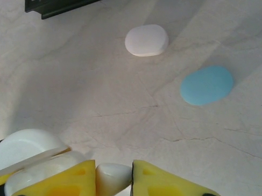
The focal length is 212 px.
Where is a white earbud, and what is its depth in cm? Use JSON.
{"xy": [112, 177], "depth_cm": 8.5}
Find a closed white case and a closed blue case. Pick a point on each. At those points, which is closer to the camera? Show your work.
Closed white case: at (145, 40), depth ~ 28.7 cm
Closed blue case: at (207, 85), depth ~ 24.6 cm
Compare the depths: 24.6 < 28.7
Closer: closed blue case
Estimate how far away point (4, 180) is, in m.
0.126
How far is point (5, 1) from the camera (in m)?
0.495
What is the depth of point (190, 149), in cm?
27.6
